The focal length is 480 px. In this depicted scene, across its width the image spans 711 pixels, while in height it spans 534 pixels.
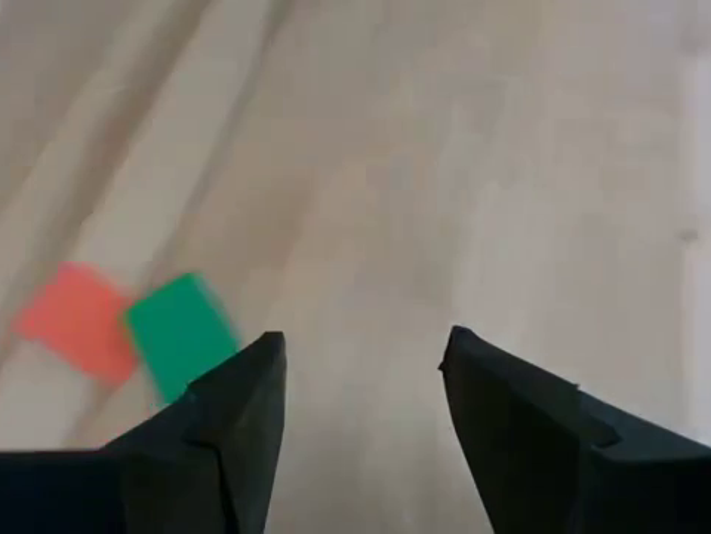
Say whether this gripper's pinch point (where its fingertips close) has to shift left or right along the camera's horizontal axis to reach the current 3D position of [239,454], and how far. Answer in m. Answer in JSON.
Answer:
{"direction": "left", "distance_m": 0.020}

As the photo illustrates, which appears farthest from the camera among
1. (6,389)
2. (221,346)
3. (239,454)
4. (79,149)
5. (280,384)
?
(79,149)

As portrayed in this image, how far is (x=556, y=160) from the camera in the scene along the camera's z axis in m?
0.201

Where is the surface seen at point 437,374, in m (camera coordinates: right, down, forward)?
(0.027, 0.036, 0.165)

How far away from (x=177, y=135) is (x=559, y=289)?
17.8 centimetres

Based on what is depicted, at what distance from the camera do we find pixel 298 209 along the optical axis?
19.9 centimetres

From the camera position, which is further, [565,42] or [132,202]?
[565,42]

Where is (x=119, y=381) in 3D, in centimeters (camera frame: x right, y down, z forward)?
(-8.6, 4.2, 17.0)

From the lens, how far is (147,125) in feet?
0.749

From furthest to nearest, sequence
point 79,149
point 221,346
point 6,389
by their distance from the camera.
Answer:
1. point 79,149
2. point 6,389
3. point 221,346

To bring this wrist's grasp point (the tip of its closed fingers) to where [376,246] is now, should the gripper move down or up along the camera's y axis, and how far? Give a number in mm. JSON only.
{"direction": "up", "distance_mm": 27}

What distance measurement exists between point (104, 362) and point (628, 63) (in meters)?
0.251

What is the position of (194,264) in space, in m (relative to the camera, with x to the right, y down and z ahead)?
(-0.065, -0.001, 0.191)

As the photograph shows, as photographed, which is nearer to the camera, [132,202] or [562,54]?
[132,202]

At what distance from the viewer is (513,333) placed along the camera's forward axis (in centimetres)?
17.0

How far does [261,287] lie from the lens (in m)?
0.184

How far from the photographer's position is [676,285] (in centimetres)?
17.3

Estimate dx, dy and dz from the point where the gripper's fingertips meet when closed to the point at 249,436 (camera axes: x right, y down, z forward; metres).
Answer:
(-0.020, 0.007, -0.035)

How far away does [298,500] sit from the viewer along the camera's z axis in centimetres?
15.0

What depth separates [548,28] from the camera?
23.6cm

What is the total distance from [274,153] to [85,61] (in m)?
0.135

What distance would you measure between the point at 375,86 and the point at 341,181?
56mm

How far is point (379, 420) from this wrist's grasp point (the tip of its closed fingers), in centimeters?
5.9

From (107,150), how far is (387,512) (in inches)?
7.80

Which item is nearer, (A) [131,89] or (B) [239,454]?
(B) [239,454]

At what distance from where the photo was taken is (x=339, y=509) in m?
0.148

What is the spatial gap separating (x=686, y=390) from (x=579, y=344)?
0.033m
